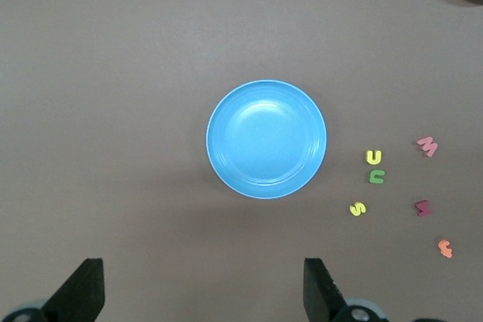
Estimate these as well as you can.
Q1. Find the gripper displacement, left-right and up-down in the camera view, that aligns it with the blue plate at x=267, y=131. Roughly is fine. Say it as you would aloud.
A1. right: eighty millimetres, up: thirty-six millimetres

Q2. how far ahead of the gripper tips is the blue plate along its axis
Roughly is fine. Say it as you would aloud.
A2. four hundred sixteen millimetres

